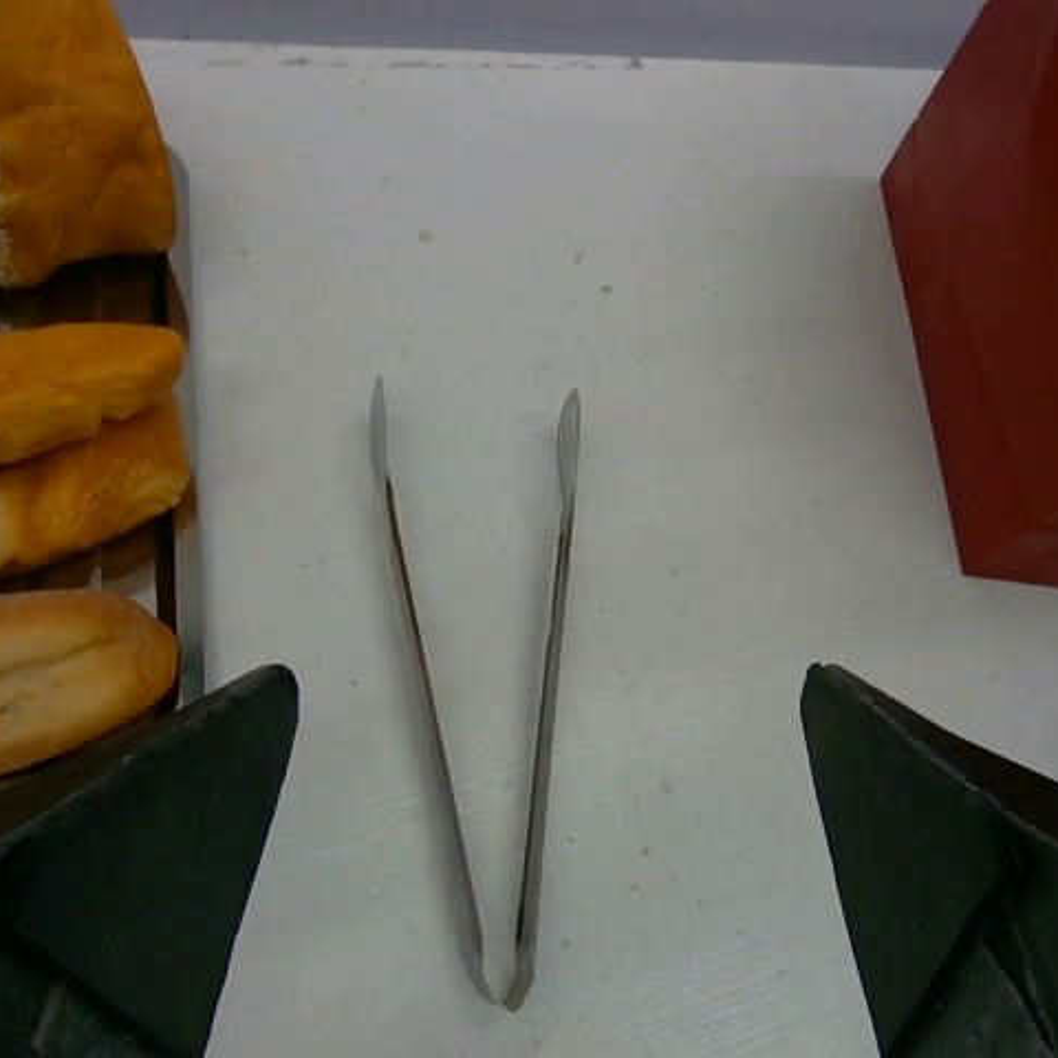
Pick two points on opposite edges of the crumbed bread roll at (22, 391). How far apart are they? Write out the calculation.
Actual span ≈ 4.7 cm
Endpoints: (0, 334), (46, 451)
Span in pixels = √((46 - 0)² + (451 - 334)²) = 126 px
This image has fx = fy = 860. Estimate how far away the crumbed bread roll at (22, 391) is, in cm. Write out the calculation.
Depth = focal length × actual span / span in pixels = 860 × 4.7 / 126 = 32.1 cm
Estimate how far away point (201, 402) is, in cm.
40.5
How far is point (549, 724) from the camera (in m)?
0.382
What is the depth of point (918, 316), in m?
0.549
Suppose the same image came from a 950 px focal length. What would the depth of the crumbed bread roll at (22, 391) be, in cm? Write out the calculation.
Depth = focal length × actual span / span in pixels = 950 × 4.7 / 126 = 35.4 cm
